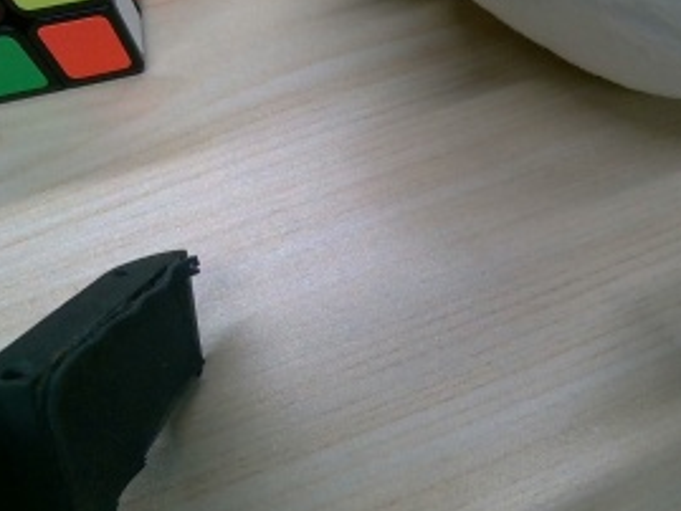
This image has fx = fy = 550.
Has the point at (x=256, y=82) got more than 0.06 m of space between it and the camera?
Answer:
Yes.
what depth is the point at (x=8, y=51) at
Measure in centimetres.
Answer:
The point at (x=8, y=51) sits about 12.2 cm away.
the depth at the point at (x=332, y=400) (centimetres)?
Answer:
Maybe 9.6 cm.
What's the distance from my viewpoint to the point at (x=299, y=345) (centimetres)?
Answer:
I'd say 10.1 cm.
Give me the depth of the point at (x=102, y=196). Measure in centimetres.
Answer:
I'd say 12.1 cm.
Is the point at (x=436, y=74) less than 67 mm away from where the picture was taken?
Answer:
No.
